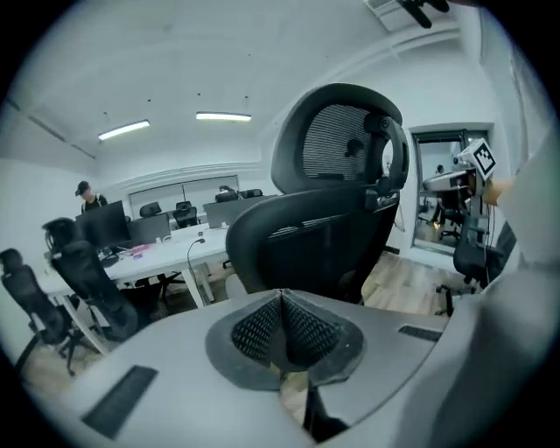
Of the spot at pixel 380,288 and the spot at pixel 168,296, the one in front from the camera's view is the spot at pixel 380,288.
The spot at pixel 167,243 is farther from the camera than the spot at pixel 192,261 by 268 mm.
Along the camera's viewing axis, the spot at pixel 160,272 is 591 mm out.
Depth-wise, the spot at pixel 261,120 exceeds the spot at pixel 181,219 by 827 mm.
